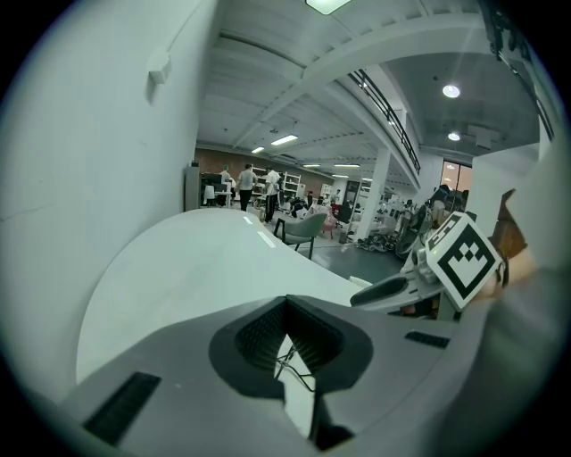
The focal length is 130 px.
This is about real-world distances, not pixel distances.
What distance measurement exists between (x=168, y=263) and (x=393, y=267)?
317.7 centimetres

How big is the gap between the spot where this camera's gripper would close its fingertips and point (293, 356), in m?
0.133

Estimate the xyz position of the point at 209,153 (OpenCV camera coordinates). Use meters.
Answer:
(-2.907, -3.036, 4.444)

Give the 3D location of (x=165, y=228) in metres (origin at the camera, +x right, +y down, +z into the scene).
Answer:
(-0.462, -0.008, 0.428)

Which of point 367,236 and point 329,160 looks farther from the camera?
point 329,160

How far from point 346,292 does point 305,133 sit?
4.431 metres

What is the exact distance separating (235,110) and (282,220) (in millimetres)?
3082

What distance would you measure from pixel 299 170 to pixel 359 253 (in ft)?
12.631

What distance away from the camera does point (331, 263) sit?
208.4 cm

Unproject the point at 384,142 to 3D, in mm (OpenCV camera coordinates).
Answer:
(2228, -1977, 2282)

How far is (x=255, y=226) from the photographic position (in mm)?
654

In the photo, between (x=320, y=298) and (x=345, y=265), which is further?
(x=345, y=265)

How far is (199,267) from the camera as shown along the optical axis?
29.1cm

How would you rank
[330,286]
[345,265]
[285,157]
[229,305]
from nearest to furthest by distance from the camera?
[229,305] → [330,286] → [345,265] → [285,157]

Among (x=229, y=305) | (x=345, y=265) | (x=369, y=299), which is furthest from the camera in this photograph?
(x=345, y=265)

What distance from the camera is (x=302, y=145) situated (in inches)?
170.35

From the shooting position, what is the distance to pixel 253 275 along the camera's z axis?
31.4 cm

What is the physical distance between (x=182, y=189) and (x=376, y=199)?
370.9cm

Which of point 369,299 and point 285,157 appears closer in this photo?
point 369,299

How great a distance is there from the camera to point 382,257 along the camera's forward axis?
2.579 m

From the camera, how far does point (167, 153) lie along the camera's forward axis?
0.579 m

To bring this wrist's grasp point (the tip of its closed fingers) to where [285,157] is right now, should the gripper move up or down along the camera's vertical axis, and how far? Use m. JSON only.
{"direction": "up", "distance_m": 3.015}

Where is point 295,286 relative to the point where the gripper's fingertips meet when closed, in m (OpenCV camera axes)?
(0.020, 0.078, 0.192)

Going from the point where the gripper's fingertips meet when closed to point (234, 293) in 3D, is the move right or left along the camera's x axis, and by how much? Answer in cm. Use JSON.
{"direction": "left", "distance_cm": 10.7}

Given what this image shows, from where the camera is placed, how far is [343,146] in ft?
12.683

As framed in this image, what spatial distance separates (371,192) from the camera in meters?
2.939

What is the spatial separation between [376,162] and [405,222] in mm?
3007
